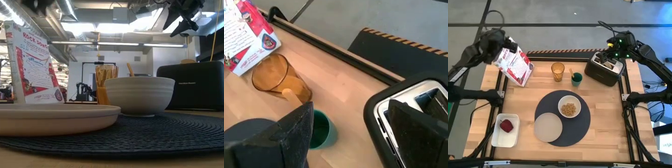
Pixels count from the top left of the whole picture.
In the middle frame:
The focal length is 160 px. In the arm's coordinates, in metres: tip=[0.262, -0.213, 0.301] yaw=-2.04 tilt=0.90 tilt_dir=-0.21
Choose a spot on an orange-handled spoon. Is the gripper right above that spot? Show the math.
Orange-handled spoon: at (291, 95)
Spot straight below the gripper: (372, 141)
Error right in the image ≈ -0.137 m
Error up in the image ≈ 0.087 m
Image right, in the arm's axes = (cos(yaw), sin(yaw)) = (cos(-2.04), sin(-2.04)) = (-0.452, -0.892)
Image up, in the arm's axes = (-sin(yaw), cos(yaw)) = (0.892, -0.452)
Move = error right · image right + error up · image up = -0.137 · (-0.452, -0.892) + 0.087 · (0.892, -0.452) = (0.140, 0.083) m
Target = tip + move = (0.262, -0.213) + (0.140, 0.083) = (0.402, -0.130) m
Length of the move = √(0.140² + 0.083²) = 0.163 m
Lined up (within 0.02 m)? 0.163 ≥ 0.02, so no
